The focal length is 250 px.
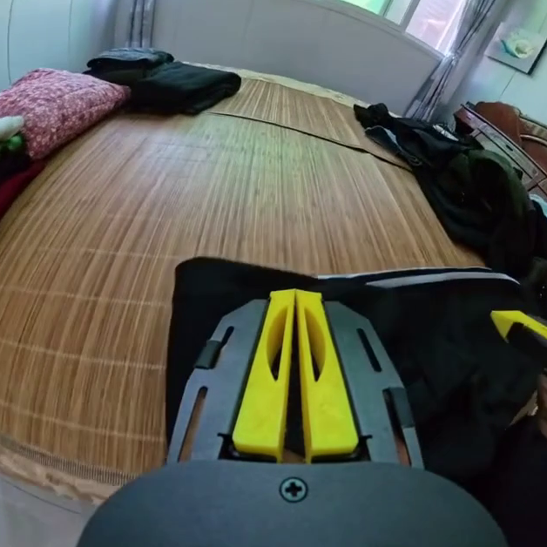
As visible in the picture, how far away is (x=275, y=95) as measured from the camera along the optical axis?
1214 millimetres

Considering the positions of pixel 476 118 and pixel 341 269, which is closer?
pixel 341 269

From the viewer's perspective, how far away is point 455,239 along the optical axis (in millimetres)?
739

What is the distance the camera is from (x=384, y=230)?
2.052 ft

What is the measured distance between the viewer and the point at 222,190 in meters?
0.563

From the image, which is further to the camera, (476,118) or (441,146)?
(476,118)

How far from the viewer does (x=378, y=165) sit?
2.967ft

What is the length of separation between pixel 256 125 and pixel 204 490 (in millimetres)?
1009

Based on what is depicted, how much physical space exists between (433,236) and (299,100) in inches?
43.97

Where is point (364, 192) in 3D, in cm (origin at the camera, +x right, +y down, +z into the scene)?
(28.2, -26.3, 72.6)

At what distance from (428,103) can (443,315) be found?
3.351 metres

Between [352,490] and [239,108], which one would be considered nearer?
[352,490]

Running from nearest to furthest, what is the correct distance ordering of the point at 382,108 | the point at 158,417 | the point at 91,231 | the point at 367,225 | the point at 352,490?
the point at 352,490, the point at 158,417, the point at 91,231, the point at 367,225, the point at 382,108

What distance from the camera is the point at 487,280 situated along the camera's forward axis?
526 mm

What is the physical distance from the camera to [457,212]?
31.75 inches

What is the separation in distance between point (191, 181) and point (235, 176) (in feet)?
0.375

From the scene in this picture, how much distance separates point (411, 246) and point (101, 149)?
952mm

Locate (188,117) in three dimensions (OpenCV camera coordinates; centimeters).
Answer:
(-32.2, -58.6, 79.8)

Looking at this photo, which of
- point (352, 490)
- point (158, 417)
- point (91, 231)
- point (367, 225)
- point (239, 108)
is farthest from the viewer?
point (239, 108)

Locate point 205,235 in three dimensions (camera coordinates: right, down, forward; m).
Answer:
(-0.132, -0.074, 0.466)

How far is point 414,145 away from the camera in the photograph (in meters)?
0.987

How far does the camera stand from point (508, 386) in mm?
351

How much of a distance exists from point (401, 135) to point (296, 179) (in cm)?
79.1
